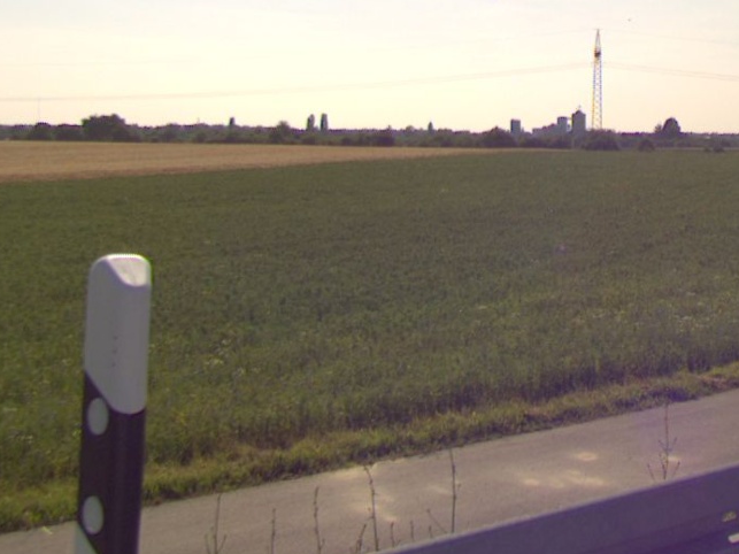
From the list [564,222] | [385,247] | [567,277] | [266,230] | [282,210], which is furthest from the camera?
[282,210]

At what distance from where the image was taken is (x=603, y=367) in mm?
16688

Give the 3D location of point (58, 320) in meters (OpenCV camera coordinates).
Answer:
(-5.03, 0.64, 19.92)

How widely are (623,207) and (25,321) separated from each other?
3670 centimetres

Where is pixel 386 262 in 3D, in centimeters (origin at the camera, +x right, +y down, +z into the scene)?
(50, -34, 2849)

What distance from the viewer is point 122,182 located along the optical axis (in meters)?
74.7

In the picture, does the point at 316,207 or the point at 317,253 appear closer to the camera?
the point at 317,253

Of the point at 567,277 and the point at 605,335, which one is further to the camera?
the point at 567,277

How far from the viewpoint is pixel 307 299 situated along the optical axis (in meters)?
22.4

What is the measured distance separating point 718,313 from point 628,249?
11.7 meters

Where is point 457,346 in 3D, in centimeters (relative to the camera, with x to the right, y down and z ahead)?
(144, 105, 1808)

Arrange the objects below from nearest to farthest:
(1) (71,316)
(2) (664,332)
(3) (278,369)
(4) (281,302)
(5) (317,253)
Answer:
(3) (278,369)
(2) (664,332)
(1) (71,316)
(4) (281,302)
(5) (317,253)

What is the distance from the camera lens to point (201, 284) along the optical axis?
23.9 m

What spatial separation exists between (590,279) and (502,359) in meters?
8.56

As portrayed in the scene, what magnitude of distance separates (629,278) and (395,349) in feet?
34.7

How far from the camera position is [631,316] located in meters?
20.8

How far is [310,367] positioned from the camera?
1584 centimetres

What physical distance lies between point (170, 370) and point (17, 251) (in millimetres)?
18315

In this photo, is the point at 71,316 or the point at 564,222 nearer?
the point at 71,316

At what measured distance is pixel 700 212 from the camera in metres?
50.2

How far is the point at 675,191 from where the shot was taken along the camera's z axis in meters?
65.5

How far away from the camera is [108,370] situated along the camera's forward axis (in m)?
16.1

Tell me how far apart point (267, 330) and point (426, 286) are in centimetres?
649
